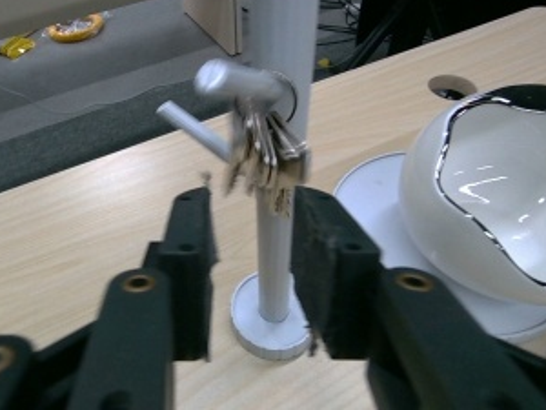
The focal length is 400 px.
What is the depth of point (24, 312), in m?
0.286
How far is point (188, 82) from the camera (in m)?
1.457
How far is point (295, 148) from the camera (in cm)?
12.8
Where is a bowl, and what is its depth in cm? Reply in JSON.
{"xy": [503, 179], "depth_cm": 27.6}
